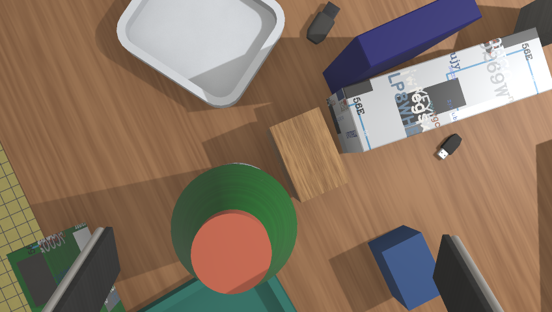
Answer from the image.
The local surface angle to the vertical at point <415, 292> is 90°.
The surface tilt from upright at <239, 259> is 90°.
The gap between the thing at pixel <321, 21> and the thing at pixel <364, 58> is 2cm.
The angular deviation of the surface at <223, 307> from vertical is 90°.
